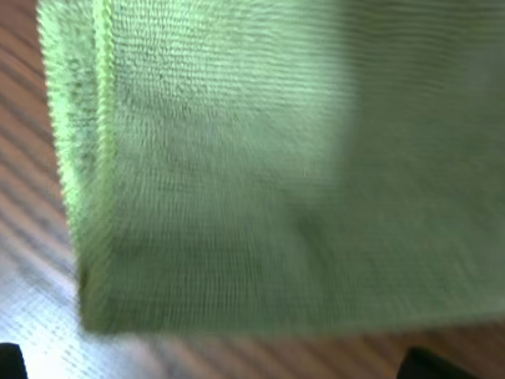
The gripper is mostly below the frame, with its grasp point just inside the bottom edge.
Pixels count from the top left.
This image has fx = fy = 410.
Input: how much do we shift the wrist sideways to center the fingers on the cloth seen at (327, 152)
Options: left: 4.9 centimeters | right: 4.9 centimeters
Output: right: 4.9 centimeters
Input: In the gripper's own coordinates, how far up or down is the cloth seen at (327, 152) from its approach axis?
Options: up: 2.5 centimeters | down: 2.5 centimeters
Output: up: 2.5 centimeters
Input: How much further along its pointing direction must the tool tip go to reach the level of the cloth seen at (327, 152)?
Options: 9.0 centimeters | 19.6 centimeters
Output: 9.0 centimeters
